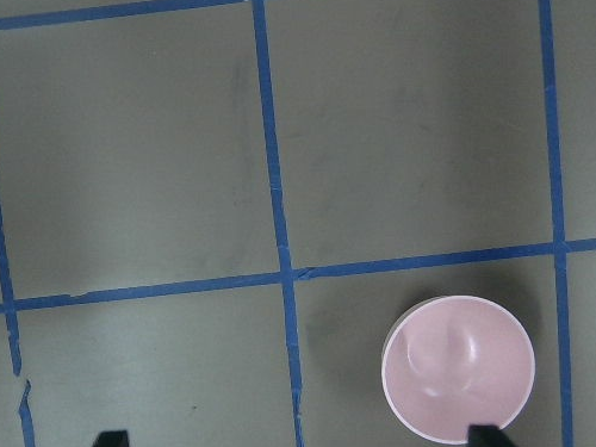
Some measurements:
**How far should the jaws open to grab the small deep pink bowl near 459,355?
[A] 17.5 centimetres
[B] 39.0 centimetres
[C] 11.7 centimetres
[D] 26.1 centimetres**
[C]

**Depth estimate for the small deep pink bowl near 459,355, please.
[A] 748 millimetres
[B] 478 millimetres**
[B]

